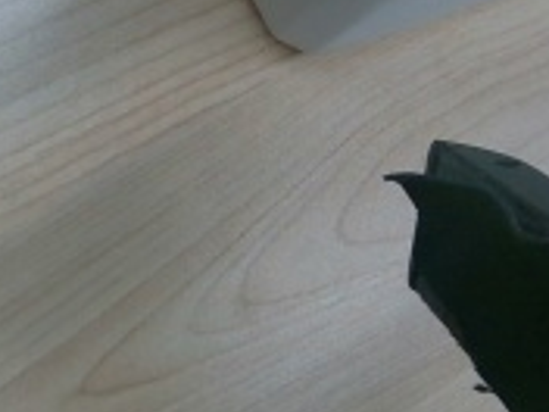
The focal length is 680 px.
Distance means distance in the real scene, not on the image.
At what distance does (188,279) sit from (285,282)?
0.025m

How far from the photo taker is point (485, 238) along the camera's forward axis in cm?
9.6

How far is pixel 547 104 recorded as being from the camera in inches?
8.01

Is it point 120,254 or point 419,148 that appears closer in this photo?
point 120,254

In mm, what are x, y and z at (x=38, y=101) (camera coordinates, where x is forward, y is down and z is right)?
(163, -26, -59)

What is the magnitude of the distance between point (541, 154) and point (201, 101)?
3.74 inches

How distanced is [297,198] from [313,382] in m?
0.048

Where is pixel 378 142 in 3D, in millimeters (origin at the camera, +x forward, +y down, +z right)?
(188, -17, 26)

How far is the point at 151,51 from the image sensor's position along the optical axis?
0.565 feet

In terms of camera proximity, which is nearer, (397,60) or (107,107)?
(107,107)

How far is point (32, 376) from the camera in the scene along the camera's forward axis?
0.159 m

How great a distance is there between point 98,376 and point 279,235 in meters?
0.058

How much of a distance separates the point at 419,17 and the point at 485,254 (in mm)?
98

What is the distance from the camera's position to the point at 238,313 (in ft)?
0.573

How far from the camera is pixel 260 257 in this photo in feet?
0.581

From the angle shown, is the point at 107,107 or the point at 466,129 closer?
the point at 107,107

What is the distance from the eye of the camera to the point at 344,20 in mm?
160

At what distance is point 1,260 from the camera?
6.22 inches

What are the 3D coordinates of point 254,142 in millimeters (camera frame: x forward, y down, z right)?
(179, -17, -6)

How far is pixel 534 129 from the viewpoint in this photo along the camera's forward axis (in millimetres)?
202

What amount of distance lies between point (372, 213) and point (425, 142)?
25mm
